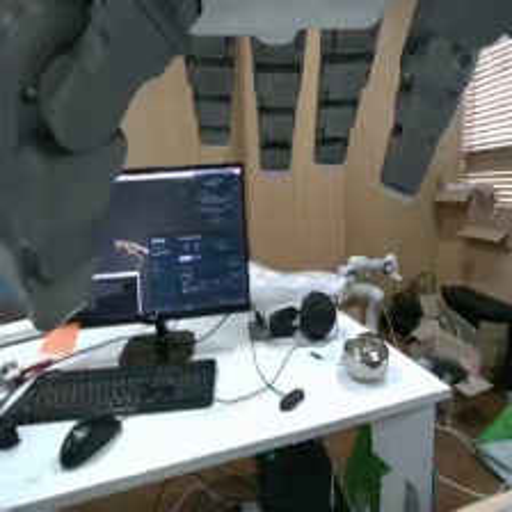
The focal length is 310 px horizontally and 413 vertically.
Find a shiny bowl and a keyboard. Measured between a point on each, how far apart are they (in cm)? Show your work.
Shiny bowl: pixel (366, 357), depth ≈ 75.2 cm
Keyboard: pixel (113, 389), depth ≈ 72.5 cm
Offset across the image ≈ 60.1 cm
Depth offset = 75.2 - 72.5 = 2.7 cm
Straight-line distance = √(offset across the image² + depth offset²) = √(60.1² + 2.7²) = 60.2 cm
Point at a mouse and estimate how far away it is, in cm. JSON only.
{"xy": [90, 440], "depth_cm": 56.2}
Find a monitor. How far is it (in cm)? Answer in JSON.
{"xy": [172, 241], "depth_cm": 89.3}
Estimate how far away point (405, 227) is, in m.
3.19
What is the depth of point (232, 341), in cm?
96.2
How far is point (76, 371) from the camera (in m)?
0.80
